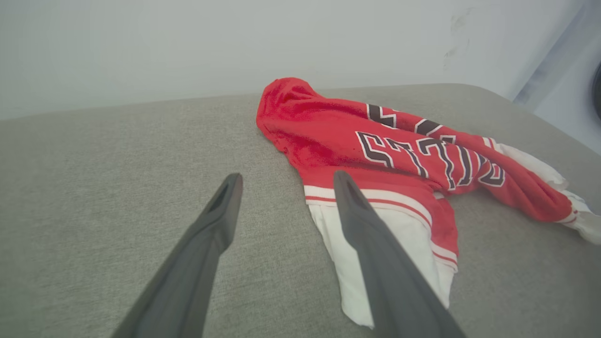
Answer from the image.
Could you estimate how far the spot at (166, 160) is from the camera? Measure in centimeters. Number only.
26
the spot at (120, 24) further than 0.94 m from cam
no
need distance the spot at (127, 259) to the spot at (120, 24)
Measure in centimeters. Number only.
46
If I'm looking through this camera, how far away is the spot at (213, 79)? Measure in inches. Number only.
21
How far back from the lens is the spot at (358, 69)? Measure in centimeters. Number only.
63
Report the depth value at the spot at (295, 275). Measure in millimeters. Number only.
178
